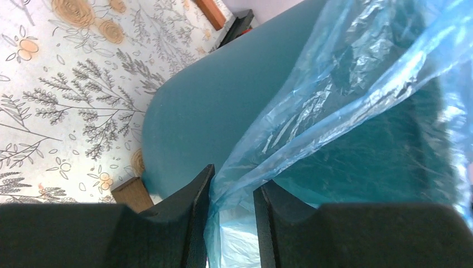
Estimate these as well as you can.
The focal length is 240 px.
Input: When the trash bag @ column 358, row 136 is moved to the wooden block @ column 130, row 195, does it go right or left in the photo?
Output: left
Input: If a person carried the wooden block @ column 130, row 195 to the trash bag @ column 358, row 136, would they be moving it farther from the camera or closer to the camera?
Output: closer
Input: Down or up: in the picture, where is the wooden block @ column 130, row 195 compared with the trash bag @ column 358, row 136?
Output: down
